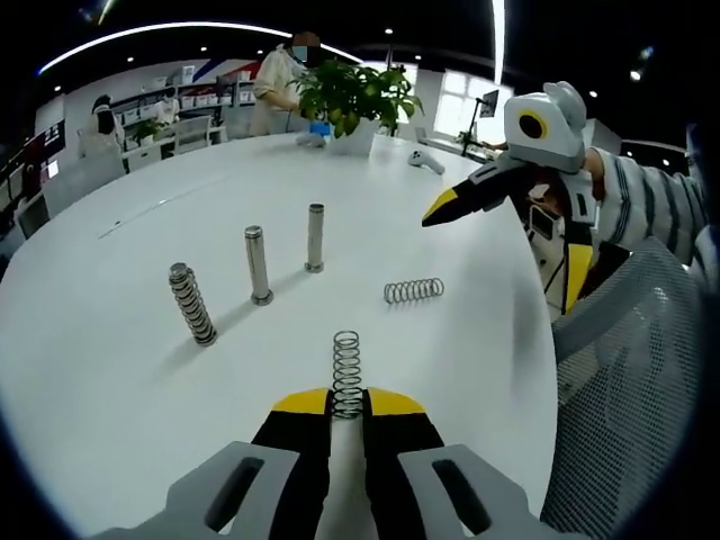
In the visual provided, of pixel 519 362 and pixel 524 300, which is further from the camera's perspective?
pixel 524 300

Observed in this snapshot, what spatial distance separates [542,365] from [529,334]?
35 millimetres

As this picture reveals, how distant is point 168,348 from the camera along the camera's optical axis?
122 mm

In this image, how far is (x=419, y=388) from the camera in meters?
0.13

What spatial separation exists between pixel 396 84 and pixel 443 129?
4860 mm

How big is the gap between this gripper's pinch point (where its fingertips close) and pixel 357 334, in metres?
0.05

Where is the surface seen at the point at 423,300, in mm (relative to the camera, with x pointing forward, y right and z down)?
(194, 59, 17)

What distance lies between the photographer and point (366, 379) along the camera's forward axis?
13.3cm

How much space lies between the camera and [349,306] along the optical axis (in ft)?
0.58

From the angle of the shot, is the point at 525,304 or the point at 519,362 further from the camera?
the point at 525,304

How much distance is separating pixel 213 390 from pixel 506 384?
0.638 feet

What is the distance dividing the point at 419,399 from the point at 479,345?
0.07 meters

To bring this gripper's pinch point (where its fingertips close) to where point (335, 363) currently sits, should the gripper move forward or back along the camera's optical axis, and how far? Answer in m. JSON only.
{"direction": "forward", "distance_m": 0.023}

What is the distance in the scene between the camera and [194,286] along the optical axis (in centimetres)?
10.8

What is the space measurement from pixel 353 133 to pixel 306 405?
2.380 feet

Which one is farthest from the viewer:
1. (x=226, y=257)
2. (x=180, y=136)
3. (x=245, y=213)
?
(x=180, y=136)

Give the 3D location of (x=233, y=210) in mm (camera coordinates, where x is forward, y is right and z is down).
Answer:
(286, -164, -94)

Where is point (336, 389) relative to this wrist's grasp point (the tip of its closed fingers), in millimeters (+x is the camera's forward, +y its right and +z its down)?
(10, -13, 4)

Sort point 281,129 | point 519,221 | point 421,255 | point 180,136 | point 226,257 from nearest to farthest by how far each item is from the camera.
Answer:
1. point 226,257
2. point 421,255
3. point 519,221
4. point 281,129
5. point 180,136

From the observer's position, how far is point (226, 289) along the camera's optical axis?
0.569 feet

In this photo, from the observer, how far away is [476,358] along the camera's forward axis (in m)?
0.15

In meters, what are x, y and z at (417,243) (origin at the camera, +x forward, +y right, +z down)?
(0.271, 0.076, -0.043)

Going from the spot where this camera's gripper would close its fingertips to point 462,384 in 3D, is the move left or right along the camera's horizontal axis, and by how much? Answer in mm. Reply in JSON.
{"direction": "right", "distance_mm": 69}

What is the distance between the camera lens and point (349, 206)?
331 millimetres

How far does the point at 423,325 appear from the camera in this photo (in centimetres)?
17.3

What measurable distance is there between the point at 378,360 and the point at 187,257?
20.6cm

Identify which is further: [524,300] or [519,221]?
[519,221]
